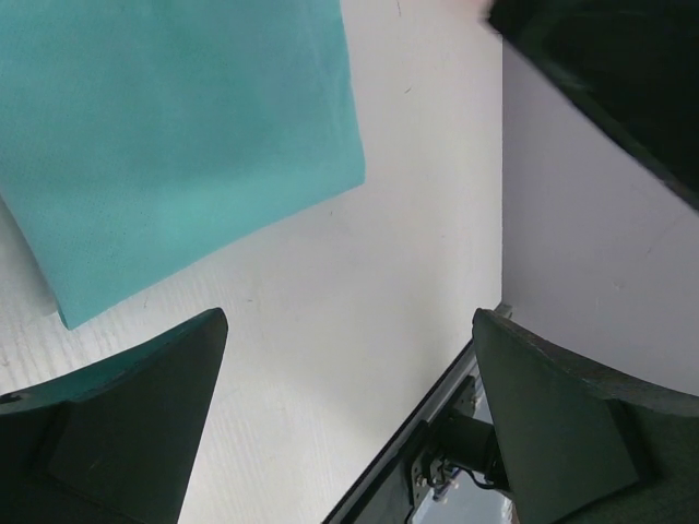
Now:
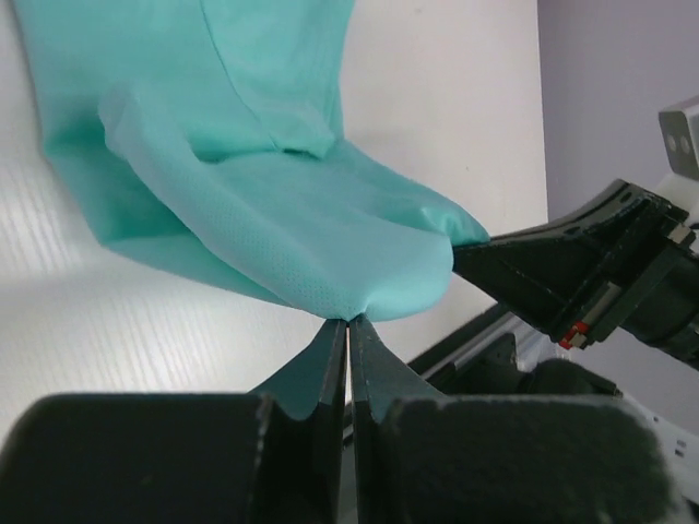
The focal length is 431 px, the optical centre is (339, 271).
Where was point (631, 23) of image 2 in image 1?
hidden
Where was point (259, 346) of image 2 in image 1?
[270, 478]
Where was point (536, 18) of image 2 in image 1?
[501, 68]
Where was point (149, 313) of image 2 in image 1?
hidden
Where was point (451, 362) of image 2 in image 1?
[423, 420]
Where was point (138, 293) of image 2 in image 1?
hidden
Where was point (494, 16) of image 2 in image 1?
[470, 77]
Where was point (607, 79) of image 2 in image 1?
[562, 134]
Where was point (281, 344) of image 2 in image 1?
[289, 467]
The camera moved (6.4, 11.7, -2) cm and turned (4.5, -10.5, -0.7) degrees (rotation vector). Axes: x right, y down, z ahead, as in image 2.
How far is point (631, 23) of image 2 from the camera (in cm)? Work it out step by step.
Match in image 1: hidden, so can't triangulate
Depth by eye: about 54.4 cm
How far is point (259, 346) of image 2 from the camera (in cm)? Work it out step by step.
Match in image 1: (270, 478)
Lens distortion: small
Without the rotation = (270, 478) rotated by (-4.5, 10.5, 0.7) degrees = (346, 518)
Shift in y = 518 - 346 = 172 px
Pixels from centre = 518 - 271 = 247 px
Depth = (focal length * move down - pixels from centre * move ahead) / shift = (431 * 11.7 - 247 * (-2)) / 172 = (5042.7 - (-494)) / 172 = 5536.7 / 172 = 32.2 cm
